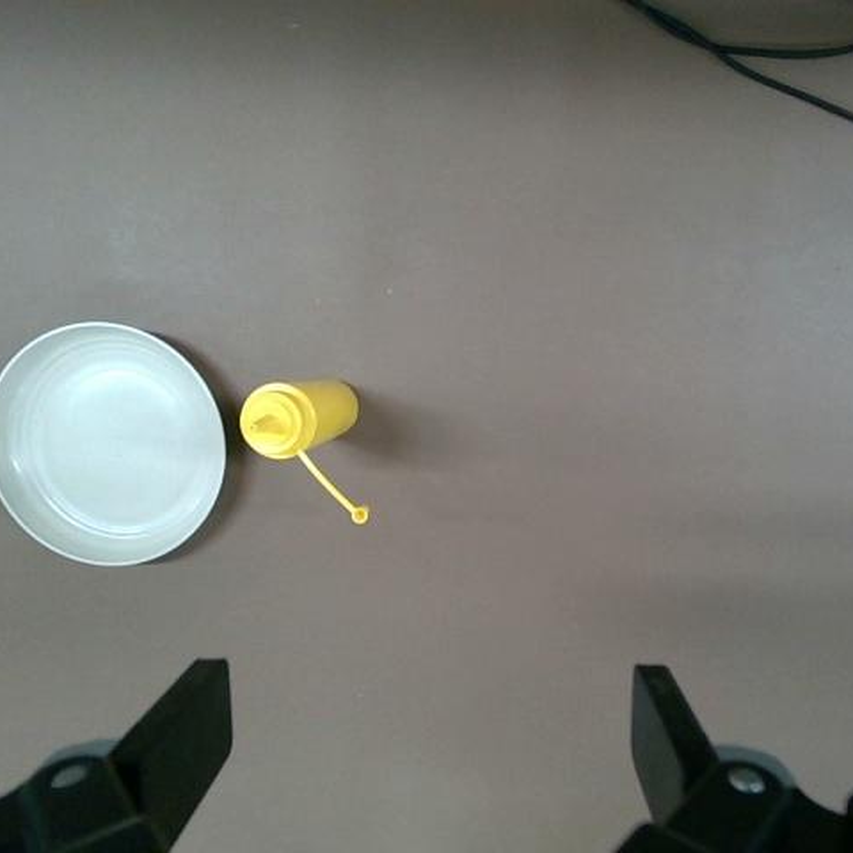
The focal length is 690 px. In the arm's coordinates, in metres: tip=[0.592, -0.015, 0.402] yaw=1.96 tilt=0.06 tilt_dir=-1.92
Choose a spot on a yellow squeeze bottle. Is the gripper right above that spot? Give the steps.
Yellow squeeze bottle: pixel (286, 418)
Going straight down, the gripper lands at: (484, 463)
Error right in the image ≈ -0.116 m
Error up in the image ≈ 0.047 m
Image right, in the arm's axes = (cos(yaw), sin(yaw)) = (cos(1.96), sin(1.96)) = (-0.379, 0.925)
Image up, in the arm's axes = (-sin(yaw), cos(yaw)) = (-0.925, -0.379)
Move = error right * image right + error up * image up = -0.116 * (-0.379, 0.925) + 0.047 * (-0.925, -0.379) = (0.000, -0.125) m
Goal = tip + move = (0.592, -0.015) + (0.000, -0.125) = (0.592, -0.140) m
Distance to move = sqrt(0.000^2 + (-0.125)^2) = 0.125 m
Lined up (within 0.02 m)? 0.125 >= 0.02, so no
